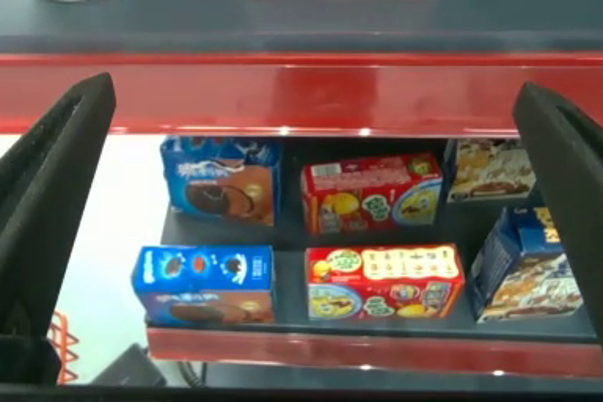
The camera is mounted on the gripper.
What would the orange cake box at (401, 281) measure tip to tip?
approx. 14.9 cm
